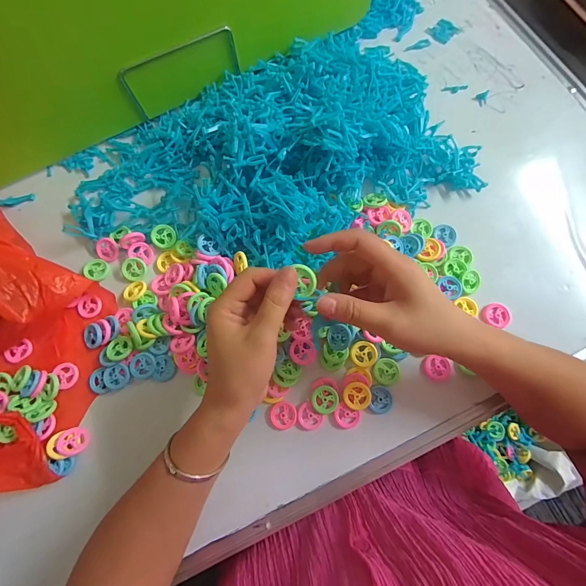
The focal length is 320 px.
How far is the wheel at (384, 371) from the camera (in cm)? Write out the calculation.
Edge pixels: (386, 357), (386, 386)
True size ≈ 3.3 cm
Apparent size = 386 - 357 = 29 px
Depth = focal length × true size / apparent size = 320 × 3.3 / 29 = 36.4 cm
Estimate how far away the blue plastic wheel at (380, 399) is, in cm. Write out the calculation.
Edge pixels: (379, 385), (379, 414)
True size ≈ 3.2 cm
Apparent size = 414 - 385 = 29 px
Depth = focal length × true size / apparent size = 320 × 3.2 / 29 = 35.3 cm
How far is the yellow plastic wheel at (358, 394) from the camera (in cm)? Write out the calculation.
Edge pixels: (342, 396), (371, 396)
True size ≈ 3.3 cm
Apparent size = 371 - 342 = 29 px
Depth = focal length × true size / apparent size = 320 × 3.3 / 29 = 36.4 cm
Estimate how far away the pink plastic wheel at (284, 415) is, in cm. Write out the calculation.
Edge pixels: (282, 401), (282, 430)
True size ≈ 3.3 cm
Apparent size = 430 - 401 = 29 px
Depth = focal length × true size / apparent size = 320 × 3.3 / 29 = 36.4 cm
